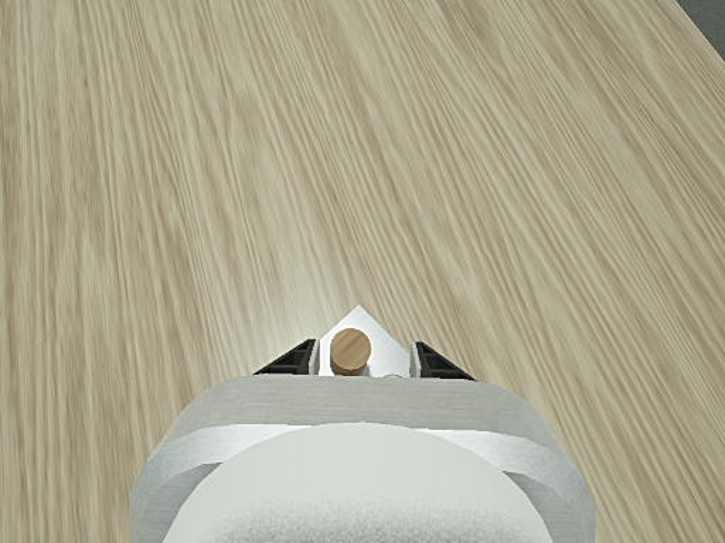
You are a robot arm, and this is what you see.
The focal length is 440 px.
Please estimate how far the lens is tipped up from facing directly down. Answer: 22 degrees.
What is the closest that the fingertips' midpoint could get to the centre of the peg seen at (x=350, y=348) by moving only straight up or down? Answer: 2cm.
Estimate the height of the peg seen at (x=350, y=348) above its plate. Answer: 5cm.
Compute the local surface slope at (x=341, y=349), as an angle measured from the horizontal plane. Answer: 0 degrees.
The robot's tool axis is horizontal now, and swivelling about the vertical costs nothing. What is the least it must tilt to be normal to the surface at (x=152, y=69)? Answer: 90 degrees.
